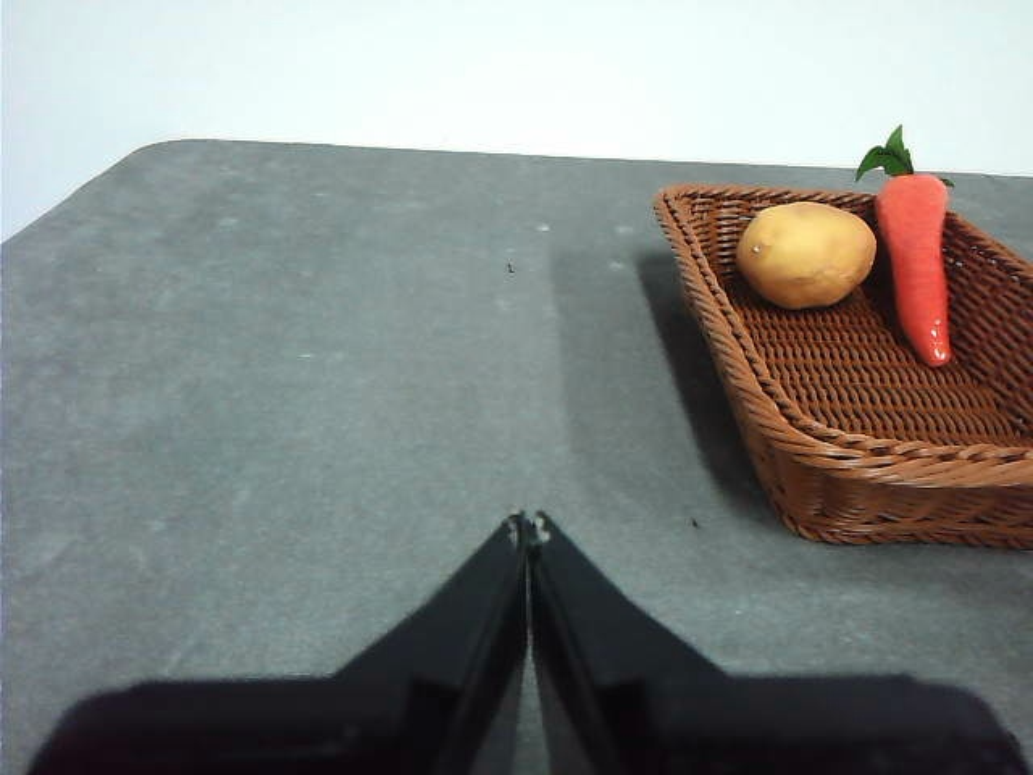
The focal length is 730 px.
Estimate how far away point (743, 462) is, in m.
0.34
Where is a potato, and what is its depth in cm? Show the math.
Pixel: (804, 254)
Edges: (743, 235), (865, 276)
Span in the image = √((865 - 743)² + (276 - 235)²) = 129 px
True span ≈ 7.6 cm
Depth = focal length × true span / span in the image = 730 × 7.6 / 129 = 43.0 cm
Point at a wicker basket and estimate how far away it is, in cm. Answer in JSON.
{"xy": [874, 444], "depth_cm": 24.5}
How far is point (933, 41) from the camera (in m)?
0.70
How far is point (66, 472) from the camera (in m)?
0.30
